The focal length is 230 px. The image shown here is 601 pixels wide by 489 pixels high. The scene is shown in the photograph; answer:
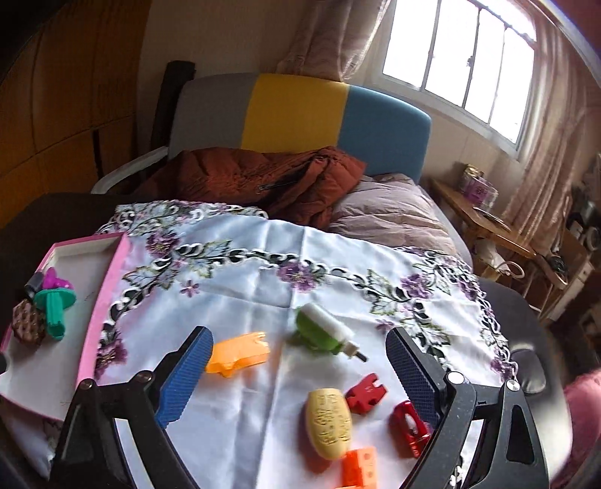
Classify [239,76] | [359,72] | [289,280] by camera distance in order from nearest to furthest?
[289,280] → [239,76] → [359,72]

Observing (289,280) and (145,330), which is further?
(289,280)

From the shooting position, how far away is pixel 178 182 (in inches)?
24.52

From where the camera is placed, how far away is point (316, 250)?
392mm

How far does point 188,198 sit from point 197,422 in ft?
1.882

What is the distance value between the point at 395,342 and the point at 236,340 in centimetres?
16.4

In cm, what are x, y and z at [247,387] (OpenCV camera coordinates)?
(-5.1, 12.4, 20.4)

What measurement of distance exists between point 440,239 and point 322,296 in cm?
40.3

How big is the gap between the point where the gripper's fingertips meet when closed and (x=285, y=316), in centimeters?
15.5

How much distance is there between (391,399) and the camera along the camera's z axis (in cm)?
21.4

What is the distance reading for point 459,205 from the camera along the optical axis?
78.5 centimetres

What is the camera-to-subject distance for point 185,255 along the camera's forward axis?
0.324 metres

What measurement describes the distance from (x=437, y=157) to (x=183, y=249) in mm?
1284

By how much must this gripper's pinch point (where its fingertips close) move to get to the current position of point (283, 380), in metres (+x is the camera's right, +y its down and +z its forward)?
(-0.017, 0.084, 0.088)

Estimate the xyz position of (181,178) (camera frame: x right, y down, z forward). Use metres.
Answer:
(-0.371, -0.268, 0.626)

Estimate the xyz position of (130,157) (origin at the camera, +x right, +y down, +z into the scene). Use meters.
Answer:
(-1.077, -0.672, 1.065)

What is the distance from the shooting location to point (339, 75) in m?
0.718

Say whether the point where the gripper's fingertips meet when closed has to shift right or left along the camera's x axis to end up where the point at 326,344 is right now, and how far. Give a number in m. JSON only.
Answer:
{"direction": "right", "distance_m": 0.027}

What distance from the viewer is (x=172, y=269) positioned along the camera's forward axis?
0.299m

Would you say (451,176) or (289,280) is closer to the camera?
(289,280)

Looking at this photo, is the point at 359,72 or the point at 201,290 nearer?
the point at 201,290

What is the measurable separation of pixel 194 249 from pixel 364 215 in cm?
42.4

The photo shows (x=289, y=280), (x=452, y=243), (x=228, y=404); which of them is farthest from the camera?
(x=452, y=243)

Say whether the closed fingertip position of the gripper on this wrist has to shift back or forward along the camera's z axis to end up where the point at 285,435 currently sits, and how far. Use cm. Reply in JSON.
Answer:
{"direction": "forward", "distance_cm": 4.2}

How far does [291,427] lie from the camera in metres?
0.179

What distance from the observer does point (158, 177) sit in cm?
72.3

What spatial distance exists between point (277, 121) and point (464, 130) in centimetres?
103.9
